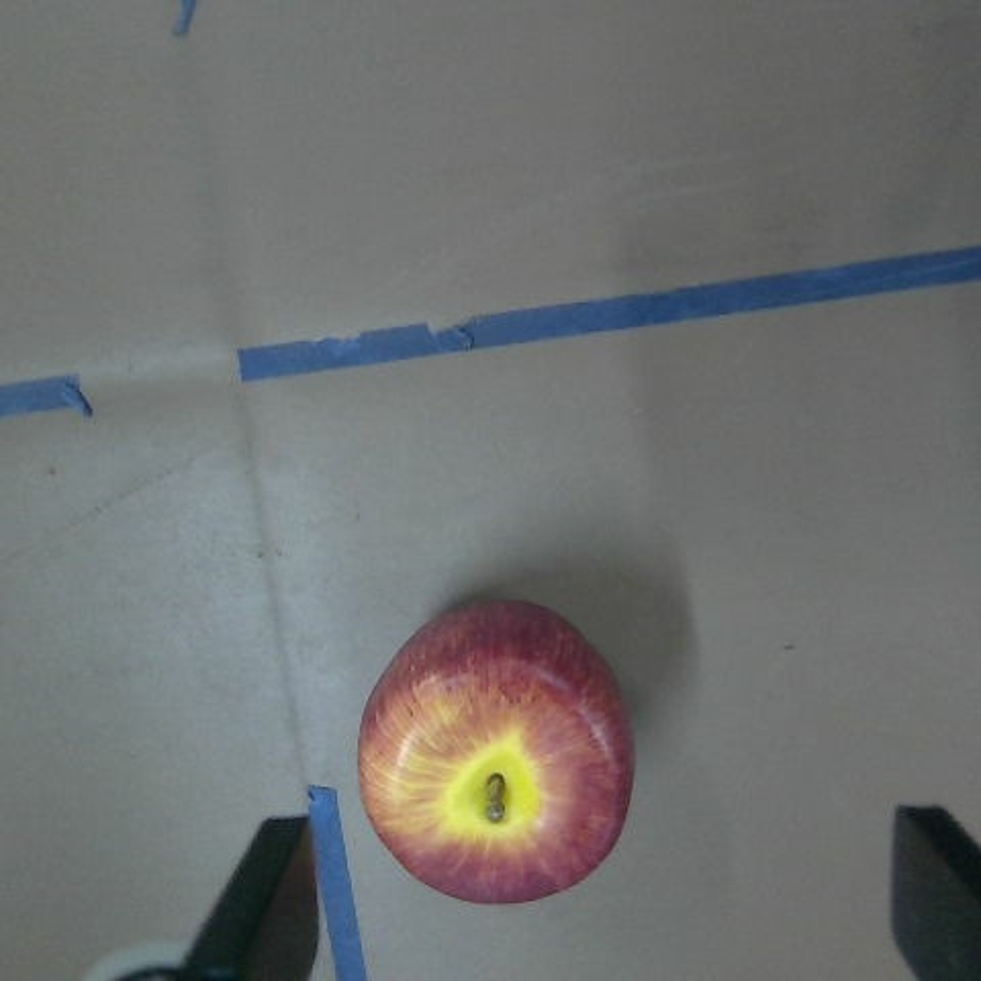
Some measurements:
is the apple over 30 mm wide yes
